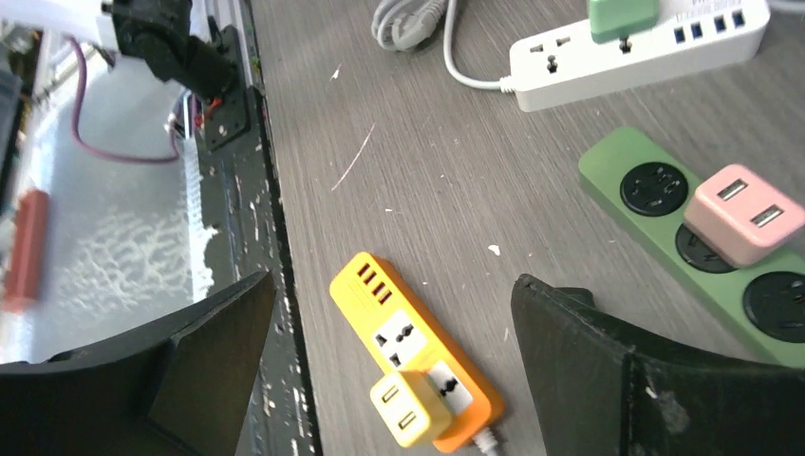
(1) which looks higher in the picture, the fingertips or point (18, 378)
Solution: the fingertips
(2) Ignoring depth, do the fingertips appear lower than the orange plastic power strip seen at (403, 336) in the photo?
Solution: no
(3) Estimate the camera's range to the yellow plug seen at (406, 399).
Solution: approx. 23.9 centimeters
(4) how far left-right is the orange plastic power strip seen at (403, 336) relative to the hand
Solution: right 0.8 centimeters
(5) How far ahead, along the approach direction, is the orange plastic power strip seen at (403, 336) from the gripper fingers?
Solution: approx. 5.3 centimeters
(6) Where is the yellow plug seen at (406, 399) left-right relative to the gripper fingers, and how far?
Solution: right 0.8 centimeters
